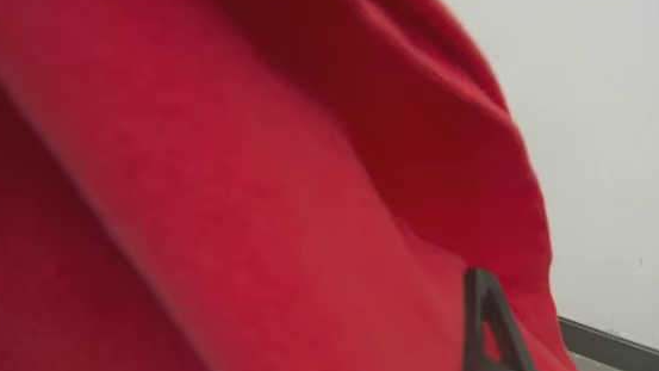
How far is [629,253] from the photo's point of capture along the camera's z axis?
1.864 feet

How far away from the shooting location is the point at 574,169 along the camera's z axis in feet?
1.89

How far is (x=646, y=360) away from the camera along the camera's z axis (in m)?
0.61

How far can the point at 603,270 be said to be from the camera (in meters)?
0.61

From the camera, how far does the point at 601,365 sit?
25.99 inches

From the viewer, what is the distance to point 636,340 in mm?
617

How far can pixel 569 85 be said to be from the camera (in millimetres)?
538

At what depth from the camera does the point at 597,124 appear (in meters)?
0.53
